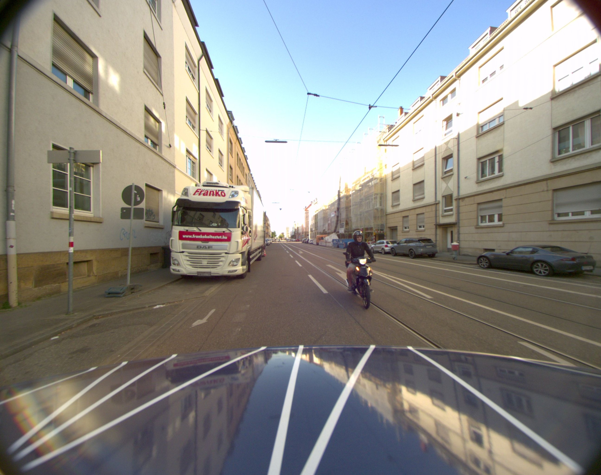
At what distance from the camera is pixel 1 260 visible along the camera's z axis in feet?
14.3

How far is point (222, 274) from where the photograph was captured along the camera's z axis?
23.2ft

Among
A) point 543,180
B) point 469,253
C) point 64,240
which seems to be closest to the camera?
point 64,240

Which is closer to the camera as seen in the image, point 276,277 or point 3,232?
point 3,232

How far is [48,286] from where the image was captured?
5221 millimetres

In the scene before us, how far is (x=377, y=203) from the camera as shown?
2755cm

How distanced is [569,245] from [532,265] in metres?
4.02

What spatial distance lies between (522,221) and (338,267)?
11.2 metres

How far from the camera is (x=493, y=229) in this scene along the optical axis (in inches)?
553

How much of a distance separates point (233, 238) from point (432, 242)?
15.1 metres

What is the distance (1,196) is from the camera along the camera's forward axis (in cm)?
429

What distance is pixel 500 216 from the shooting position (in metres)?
13.9

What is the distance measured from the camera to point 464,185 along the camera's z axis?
16241 millimetres

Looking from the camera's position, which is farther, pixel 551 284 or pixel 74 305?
pixel 551 284

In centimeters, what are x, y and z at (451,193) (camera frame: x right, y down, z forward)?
(1239, -386, 1745)

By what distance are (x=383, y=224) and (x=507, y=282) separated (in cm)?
2010

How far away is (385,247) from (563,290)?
14.3 meters

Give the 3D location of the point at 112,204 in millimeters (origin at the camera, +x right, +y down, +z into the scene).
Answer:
(-6571, -1220, 7313)

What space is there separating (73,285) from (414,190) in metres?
25.4

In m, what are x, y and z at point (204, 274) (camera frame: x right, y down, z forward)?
(-3.24, 1.15, 7.02)

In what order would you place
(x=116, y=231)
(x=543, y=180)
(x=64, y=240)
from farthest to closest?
(x=543, y=180) > (x=116, y=231) > (x=64, y=240)

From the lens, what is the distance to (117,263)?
7486 mm

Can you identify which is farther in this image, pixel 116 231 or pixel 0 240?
pixel 116 231
